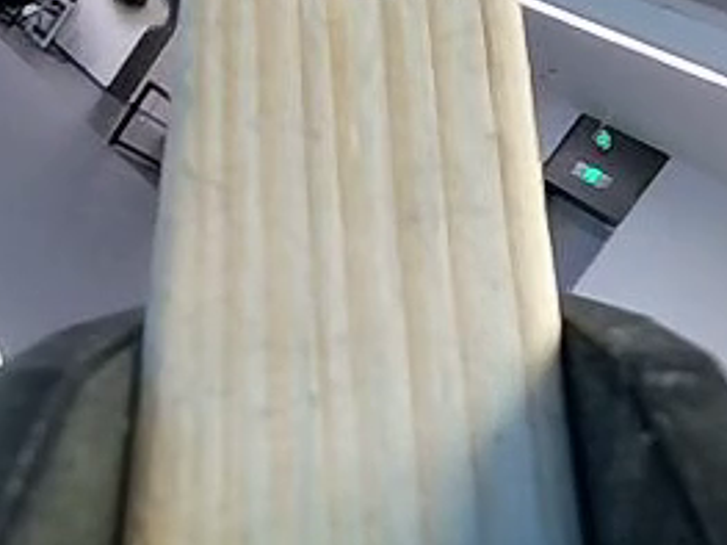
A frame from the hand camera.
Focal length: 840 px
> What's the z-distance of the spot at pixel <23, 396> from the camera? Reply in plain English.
In this image, the depth of the spot at pixel <23, 396> is roughly 7.2cm.
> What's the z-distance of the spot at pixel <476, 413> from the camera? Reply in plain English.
In this image, the depth of the spot at pixel <476, 413> is roughly 7.8cm.
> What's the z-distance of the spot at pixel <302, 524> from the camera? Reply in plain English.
In this image, the depth of the spot at pixel <302, 524> is roughly 7.5cm.
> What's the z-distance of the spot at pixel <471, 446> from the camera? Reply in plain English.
In this image, the depth of the spot at pixel <471, 446> is roughly 7.7cm.
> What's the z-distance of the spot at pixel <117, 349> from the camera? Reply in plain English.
In this image, the depth of the spot at pixel <117, 349> is roughly 8.2cm.
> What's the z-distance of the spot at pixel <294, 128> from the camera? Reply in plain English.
In this image, the depth of the spot at pixel <294, 128> is roughly 9.1cm.
